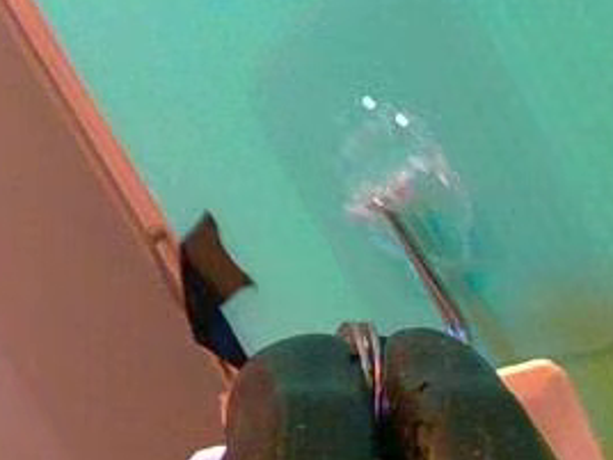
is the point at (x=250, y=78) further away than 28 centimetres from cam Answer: No.
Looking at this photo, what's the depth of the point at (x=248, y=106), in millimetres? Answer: 157 millimetres.
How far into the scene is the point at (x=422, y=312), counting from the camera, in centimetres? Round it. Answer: 14 centimetres.
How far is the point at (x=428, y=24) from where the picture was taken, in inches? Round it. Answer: 4 inches.
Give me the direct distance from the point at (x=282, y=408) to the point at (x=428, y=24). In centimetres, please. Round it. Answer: 6 centimetres.
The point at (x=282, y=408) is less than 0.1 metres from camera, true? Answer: Yes.
